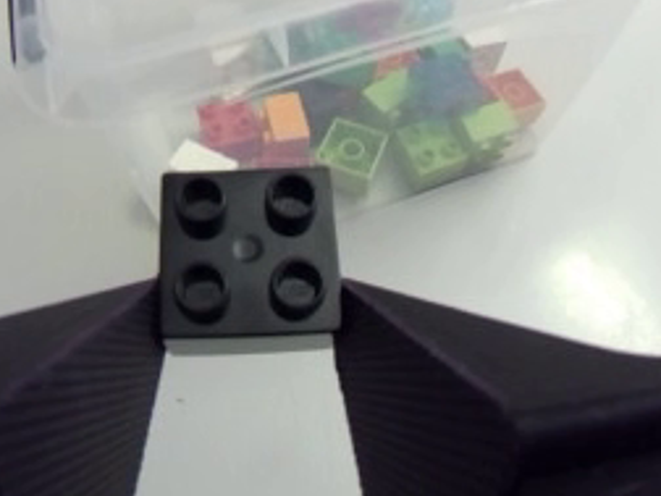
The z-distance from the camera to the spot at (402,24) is 162 millimeters.
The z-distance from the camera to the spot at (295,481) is 260 millimeters.
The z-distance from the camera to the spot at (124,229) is 313 millimeters.
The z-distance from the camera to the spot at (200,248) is 102 millimeters.
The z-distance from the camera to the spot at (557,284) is 313 millimeters.
